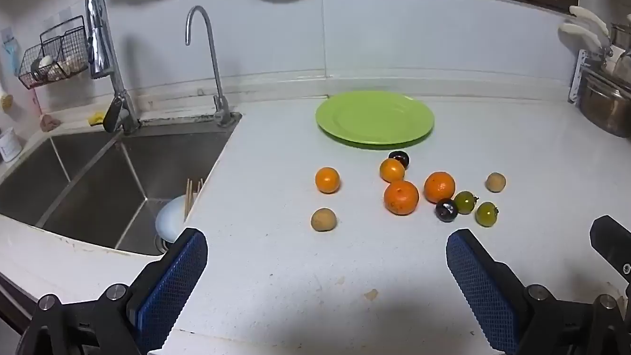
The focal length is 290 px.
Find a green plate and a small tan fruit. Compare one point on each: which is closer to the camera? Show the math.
Green plate: pixel (365, 116), depth: about 55.4 cm
Small tan fruit: pixel (323, 219), depth: about 31.4 cm
Depths: 31.4 < 55.4
Answer: small tan fruit
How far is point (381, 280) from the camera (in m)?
0.262
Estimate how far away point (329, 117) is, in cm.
53.7
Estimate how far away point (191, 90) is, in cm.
65.2
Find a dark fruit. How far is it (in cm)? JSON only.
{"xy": [447, 212], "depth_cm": 31.2}
